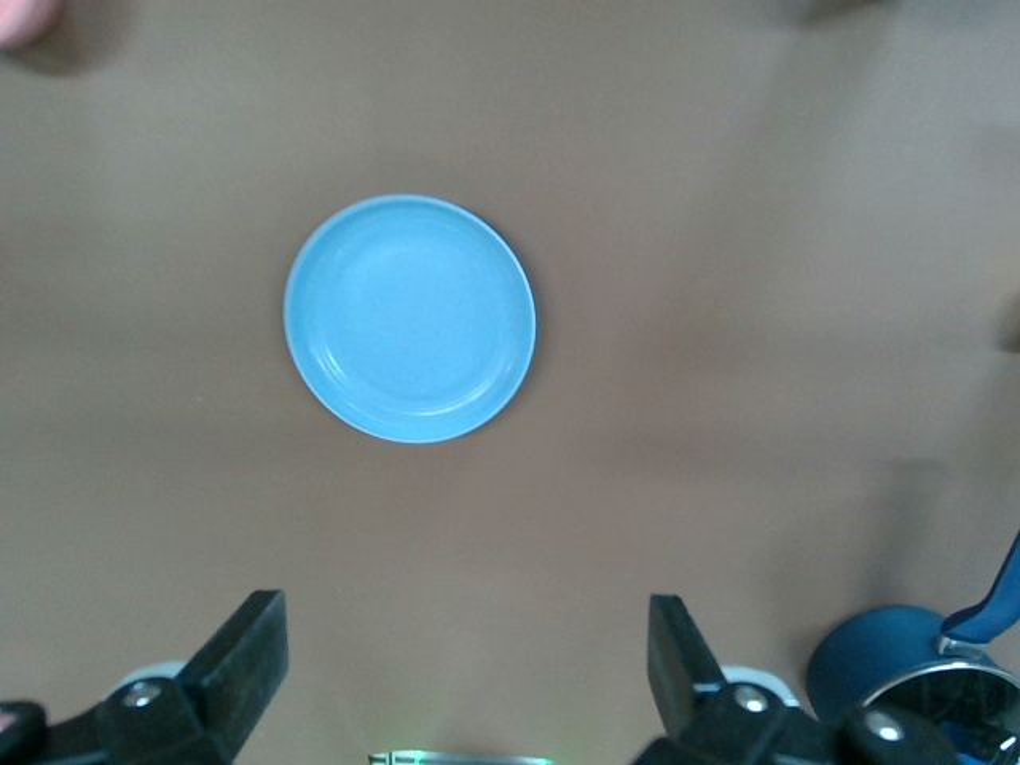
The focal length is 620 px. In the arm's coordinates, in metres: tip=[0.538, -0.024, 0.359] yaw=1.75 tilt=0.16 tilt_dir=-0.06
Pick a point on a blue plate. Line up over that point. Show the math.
Blue plate: at (408, 306)
Spot straight below the gripper: (512, 342)
Error right in the picture ≈ -0.084 m
Error up in the picture ≈ 0.028 m
Picture right, in the arm's axes = (cos(yaw), sin(yaw)) = (cos(1.75), sin(1.75)) = (-0.178, 0.984)
Picture up, in the arm's axes = (-sin(yaw), cos(yaw)) = (-0.984, -0.178)
Move = error right × picture right + error up × picture up = -0.084 × (-0.178, 0.984) + 0.028 × (-0.984, -0.178) = (-0.013, -0.088) m
Target = tip + move = (0.538, -0.024) + (-0.013, -0.088) = (0.525, -0.112) m
Distance to move = √((-0.013)² + (-0.088)²) = 0.089 m
Lined up to begin with (within 0.02 m)? 0.089 ≥ 0.02, so no
